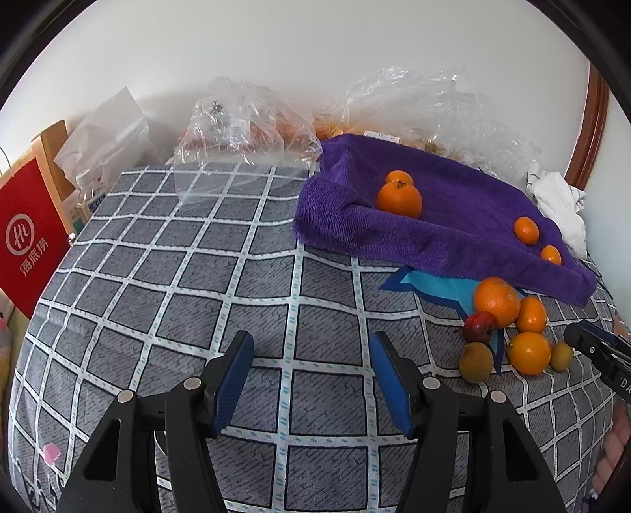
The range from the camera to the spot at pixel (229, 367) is 8.2 cm.
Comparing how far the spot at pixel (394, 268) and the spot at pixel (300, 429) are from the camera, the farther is the spot at pixel (394, 268).
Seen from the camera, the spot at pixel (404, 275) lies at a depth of 17.0 cm.
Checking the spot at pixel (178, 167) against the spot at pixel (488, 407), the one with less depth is the spot at pixel (488, 407).
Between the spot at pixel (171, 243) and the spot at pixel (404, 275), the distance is 18.5 cm.
